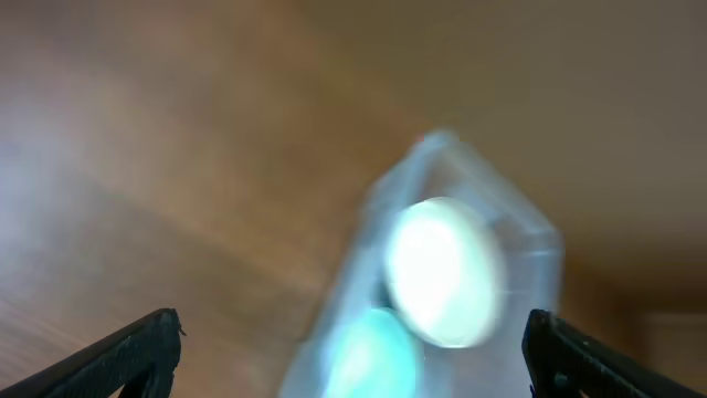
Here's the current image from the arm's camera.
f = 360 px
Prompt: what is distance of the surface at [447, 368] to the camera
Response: 55.0 cm.

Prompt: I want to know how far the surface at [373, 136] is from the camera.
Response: 64.5 cm.

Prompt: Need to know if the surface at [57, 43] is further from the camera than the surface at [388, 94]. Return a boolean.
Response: False

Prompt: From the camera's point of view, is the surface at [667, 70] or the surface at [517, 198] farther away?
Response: The surface at [517, 198].

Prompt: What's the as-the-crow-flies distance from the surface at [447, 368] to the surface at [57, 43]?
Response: 67.0 cm.

